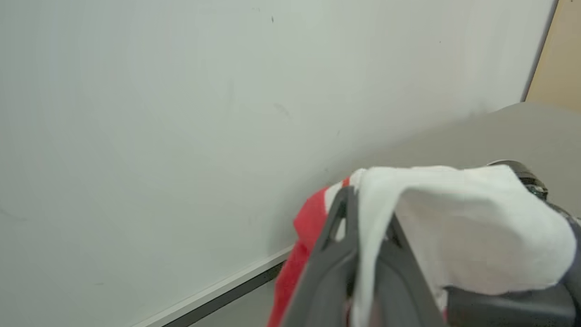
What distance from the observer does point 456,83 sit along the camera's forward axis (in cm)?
103.2

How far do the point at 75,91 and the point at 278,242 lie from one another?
0.495 metres

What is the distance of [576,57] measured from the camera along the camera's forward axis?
3.661ft

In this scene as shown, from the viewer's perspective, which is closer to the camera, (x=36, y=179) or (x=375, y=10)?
(x=36, y=179)

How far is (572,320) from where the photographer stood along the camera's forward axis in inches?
4.68

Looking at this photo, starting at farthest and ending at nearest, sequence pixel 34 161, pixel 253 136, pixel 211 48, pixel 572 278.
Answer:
pixel 253 136 → pixel 211 48 → pixel 34 161 → pixel 572 278

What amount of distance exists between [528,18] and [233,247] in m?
1.322

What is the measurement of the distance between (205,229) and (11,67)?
1.219ft

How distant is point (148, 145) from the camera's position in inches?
22.25

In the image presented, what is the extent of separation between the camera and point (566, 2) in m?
1.096

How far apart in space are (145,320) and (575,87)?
1.547m

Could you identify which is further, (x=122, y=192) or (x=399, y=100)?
(x=399, y=100)

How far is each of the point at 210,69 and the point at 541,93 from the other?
1.322 m

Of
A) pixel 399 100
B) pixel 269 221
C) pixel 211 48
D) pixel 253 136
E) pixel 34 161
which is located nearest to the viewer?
pixel 34 161

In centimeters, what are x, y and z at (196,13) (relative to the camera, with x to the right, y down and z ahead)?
(-13.6, -22.2, 53.7)

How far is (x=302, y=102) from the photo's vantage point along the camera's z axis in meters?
0.709

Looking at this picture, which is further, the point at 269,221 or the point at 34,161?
the point at 269,221

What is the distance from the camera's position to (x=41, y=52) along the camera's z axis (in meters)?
0.454

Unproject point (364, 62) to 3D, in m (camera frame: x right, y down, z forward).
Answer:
(0.169, -0.230, 0.769)

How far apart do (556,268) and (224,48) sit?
1.836 ft

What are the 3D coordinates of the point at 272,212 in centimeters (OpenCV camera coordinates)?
(-3.7, 10.7, 77.0)

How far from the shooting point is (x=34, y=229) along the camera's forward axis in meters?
0.517

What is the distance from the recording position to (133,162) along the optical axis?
0.563 meters
